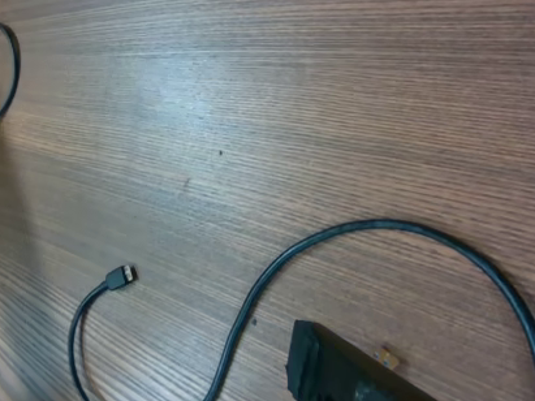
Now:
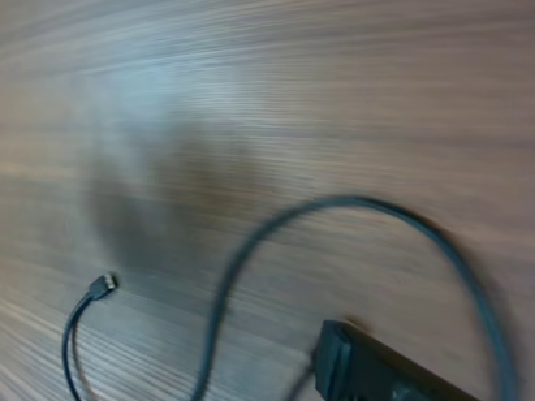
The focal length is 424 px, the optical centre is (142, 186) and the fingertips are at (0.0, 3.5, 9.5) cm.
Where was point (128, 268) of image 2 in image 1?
[148, 261]
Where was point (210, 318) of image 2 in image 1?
[233, 326]
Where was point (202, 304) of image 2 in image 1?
[225, 309]
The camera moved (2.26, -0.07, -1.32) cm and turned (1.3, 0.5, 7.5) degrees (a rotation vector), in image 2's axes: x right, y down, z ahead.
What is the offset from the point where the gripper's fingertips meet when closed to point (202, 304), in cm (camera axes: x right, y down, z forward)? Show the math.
Same point in image 1: (225, 309)
Lens distortion: small
Corrected for the turn = (225, 309) rotated by (-1.3, -0.5, -7.5) degrees = (238, 307)
Disparity in x = 238 − 202 = 36 px
Pixels from centre = 238 − 142 = 96 px
Depth = (focal length × move right − pixels from centre × move ahead) ÷ disparity = (424 × 2.26 − 96 × (-1.32)) ÷ 36 = (958.24 − (-126.72)) ÷ 36 = 1084.96 ÷ 36 = 30.1 cm
Right of the camera = (x − centre x) × depth ÷ focal length = (202 − 142) × 30.1 ÷ 424 = 4.3 cm
Down from the camera = (y − centre y) × depth ÷ focal length = (304 − 186) × 30.1 ÷ 424 = 8.4 cm
From the fingertips = (right, down, depth) − fingertips = (4.3, 8.4, 30.1) − (0.0, 3.5, 9.5) = (4.3, 4.9, 20.6) cm
Between the fingers? no
